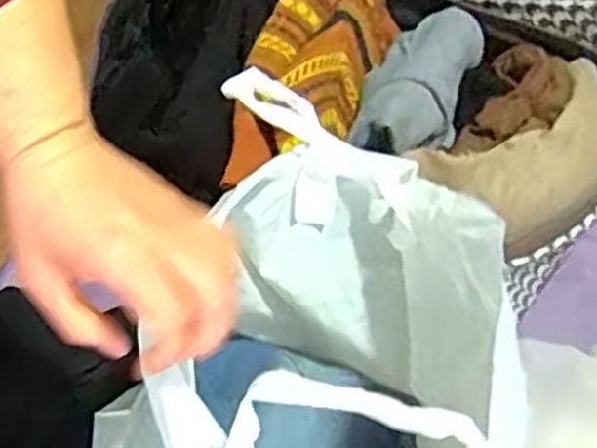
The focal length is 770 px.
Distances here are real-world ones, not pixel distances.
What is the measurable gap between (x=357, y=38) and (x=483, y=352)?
1.046 ft

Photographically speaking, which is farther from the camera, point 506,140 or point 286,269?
point 506,140

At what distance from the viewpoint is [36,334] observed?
2.061 feet

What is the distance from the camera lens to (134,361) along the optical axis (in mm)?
629

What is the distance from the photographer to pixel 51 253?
0.344 m

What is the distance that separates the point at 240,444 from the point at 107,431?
291 millimetres

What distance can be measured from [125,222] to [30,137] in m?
0.062

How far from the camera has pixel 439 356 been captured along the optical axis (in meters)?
0.636

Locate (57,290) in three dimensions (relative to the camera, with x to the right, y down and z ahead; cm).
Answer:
(-11.2, 3.0, 34.9)

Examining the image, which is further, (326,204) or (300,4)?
(300,4)

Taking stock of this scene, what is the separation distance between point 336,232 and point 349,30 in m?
0.225

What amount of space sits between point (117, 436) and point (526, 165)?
0.398 meters

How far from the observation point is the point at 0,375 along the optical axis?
2.002ft

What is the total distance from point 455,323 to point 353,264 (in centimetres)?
8.7

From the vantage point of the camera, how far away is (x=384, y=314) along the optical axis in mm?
646

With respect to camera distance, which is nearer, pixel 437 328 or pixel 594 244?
pixel 437 328

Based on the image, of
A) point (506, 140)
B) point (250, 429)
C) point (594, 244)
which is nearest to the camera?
point (250, 429)

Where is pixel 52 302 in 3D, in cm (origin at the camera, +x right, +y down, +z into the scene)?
(-11.6, 3.6, 35.0)

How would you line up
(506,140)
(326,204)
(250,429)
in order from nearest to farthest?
(250,429), (326,204), (506,140)

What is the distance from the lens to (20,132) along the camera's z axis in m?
0.351

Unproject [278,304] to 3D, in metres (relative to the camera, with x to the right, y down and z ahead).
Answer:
(-0.018, 0.067, 0.648)

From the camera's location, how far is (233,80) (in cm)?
50.8

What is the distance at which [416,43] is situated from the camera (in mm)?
793
